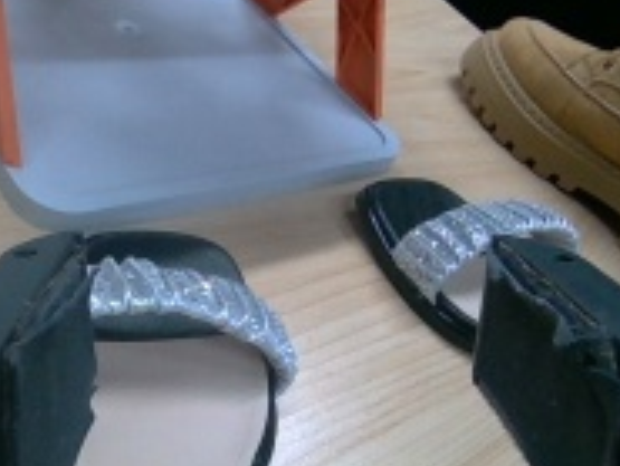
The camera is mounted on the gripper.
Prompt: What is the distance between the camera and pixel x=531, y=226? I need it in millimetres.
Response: 360

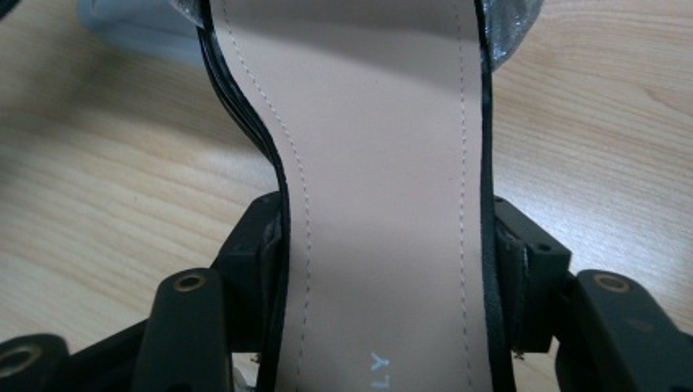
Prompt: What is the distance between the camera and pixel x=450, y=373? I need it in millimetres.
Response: 68

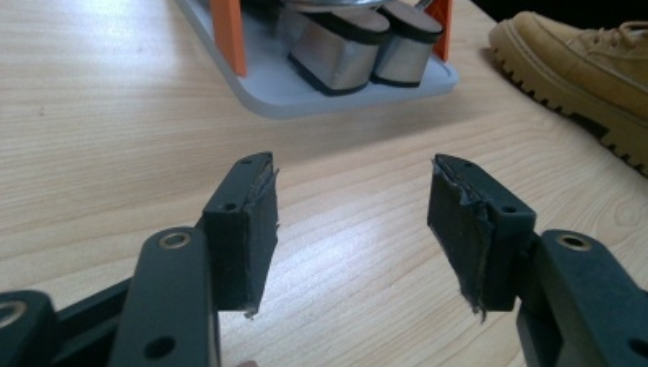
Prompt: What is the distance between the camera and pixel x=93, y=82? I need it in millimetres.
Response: 206

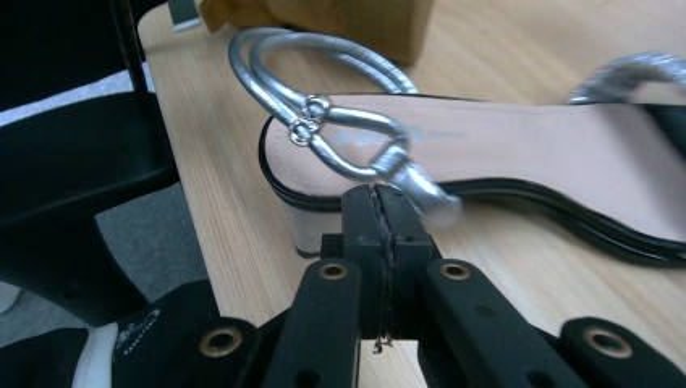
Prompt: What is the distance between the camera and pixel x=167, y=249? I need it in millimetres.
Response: 861

